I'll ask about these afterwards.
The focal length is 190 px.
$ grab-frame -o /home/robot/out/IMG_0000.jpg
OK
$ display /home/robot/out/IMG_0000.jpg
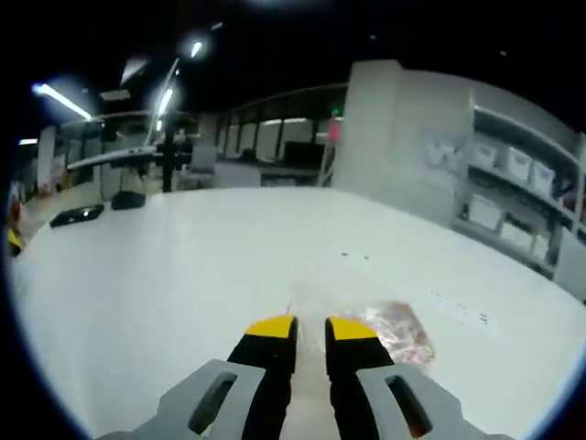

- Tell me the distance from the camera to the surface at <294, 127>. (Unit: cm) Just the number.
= 362
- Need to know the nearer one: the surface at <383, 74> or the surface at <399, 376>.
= surface at <399, 376>
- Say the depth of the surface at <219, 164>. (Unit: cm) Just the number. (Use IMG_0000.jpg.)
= 234
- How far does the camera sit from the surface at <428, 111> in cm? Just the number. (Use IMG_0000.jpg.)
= 176
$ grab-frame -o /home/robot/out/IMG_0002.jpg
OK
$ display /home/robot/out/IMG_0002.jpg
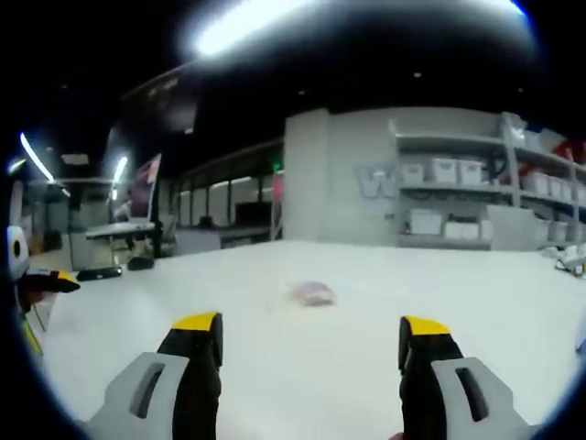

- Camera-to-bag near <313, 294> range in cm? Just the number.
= 35
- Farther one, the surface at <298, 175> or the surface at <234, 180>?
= surface at <234, 180>
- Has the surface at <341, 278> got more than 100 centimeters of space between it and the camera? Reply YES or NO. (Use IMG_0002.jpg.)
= NO
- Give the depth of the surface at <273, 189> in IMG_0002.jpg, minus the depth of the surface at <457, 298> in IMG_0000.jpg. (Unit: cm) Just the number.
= 262
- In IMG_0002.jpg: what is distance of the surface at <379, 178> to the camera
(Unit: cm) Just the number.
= 249
